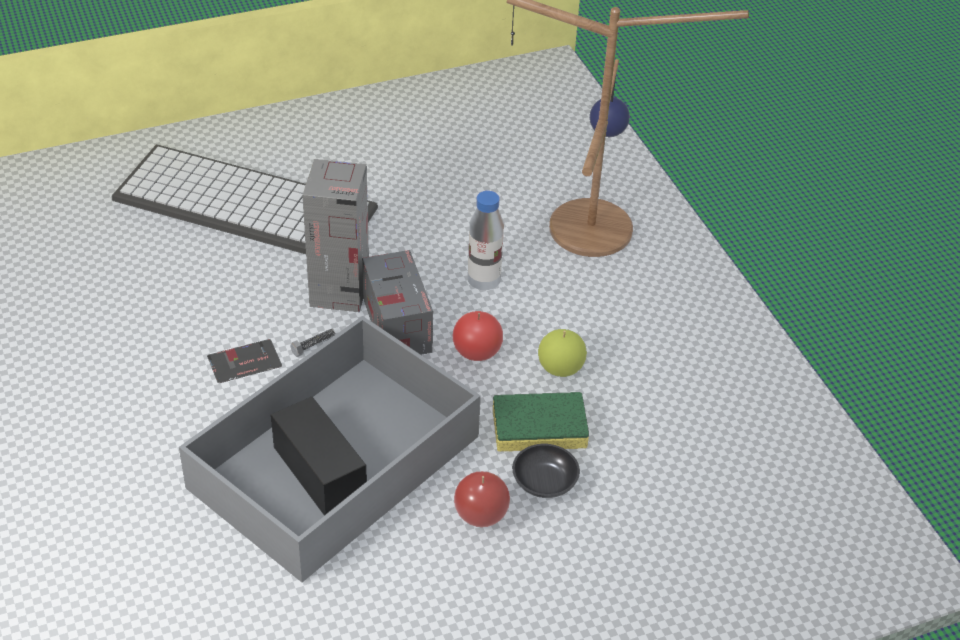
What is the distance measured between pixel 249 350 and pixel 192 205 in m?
0.291

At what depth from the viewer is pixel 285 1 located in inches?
151.24

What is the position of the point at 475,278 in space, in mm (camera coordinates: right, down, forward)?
(-6, -56, 2025)

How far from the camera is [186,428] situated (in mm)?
1839

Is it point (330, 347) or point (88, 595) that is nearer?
point (88, 595)

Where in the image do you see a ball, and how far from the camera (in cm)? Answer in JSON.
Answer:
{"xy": [614, 117], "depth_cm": 206.7}

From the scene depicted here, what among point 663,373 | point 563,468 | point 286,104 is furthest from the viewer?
point 286,104

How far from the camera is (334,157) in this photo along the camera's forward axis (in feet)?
7.326

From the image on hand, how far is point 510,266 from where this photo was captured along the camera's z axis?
2.072m

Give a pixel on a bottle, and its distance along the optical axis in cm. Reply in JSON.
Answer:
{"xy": [485, 242], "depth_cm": 197.5}

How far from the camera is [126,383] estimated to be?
188.9 cm

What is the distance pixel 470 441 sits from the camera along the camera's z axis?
183.4 centimetres

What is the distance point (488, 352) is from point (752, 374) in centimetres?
34.6

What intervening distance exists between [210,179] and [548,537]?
78.0cm

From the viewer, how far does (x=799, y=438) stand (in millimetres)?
1861

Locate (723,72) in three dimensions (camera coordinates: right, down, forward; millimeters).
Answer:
(601, -611, 3680)

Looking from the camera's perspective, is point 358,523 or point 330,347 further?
point 330,347

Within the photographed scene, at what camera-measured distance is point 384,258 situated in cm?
196.0

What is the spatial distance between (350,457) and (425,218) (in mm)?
515
